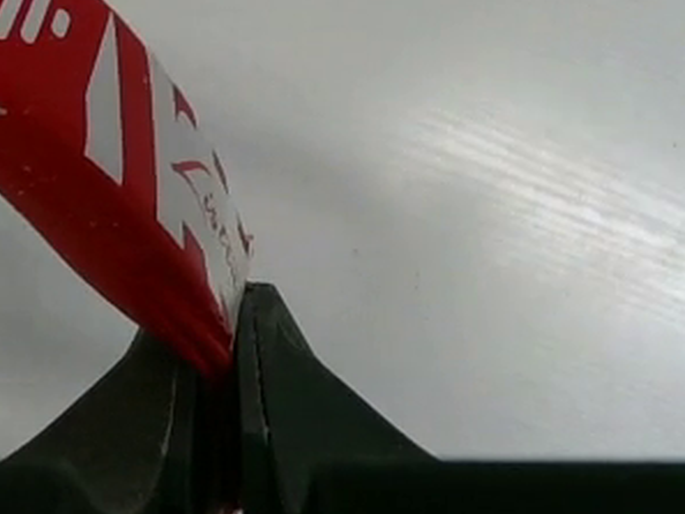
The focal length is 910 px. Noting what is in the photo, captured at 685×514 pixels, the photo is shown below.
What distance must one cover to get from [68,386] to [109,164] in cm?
39.7

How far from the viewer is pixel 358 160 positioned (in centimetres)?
43.8

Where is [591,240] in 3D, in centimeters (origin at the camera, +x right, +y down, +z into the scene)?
(11.2, -0.8, 42.8)

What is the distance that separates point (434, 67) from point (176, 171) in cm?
34.3

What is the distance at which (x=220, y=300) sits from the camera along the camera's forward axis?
0.110m

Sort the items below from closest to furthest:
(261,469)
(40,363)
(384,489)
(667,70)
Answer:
(384,489) < (261,469) < (667,70) < (40,363)

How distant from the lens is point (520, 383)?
436mm

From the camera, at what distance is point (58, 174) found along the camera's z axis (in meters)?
0.089

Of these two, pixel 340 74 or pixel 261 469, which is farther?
pixel 340 74

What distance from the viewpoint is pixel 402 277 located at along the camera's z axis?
439 mm

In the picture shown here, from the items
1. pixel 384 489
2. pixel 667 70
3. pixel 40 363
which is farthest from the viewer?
pixel 40 363

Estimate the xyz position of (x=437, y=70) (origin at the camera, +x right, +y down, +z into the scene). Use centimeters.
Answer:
(4.4, -8.9, 43.1)

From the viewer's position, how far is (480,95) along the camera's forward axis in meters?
0.430

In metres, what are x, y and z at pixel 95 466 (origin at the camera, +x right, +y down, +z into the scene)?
(-0.021, 0.017, 0.075)

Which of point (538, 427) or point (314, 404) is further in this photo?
point (538, 427)

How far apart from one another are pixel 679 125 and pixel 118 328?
28.3 cm

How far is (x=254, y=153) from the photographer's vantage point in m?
0.444

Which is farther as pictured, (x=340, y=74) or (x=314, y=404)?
(x=340, y=74)

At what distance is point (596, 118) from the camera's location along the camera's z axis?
42.5cm

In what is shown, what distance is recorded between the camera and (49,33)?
8.8 cm

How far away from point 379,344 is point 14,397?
0.630 ft

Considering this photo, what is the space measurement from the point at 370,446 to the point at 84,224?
0.123 feet

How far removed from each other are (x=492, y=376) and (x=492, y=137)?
11.1 cm
